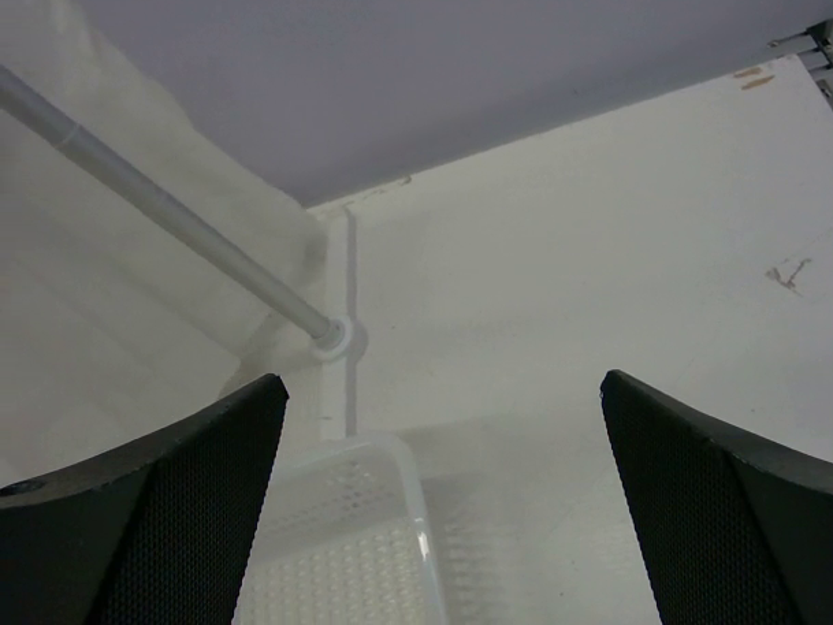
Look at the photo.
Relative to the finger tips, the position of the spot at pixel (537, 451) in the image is lower.
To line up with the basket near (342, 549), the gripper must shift left.
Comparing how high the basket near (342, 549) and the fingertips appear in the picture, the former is lower.
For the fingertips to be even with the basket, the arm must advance 5.4 centimetres.
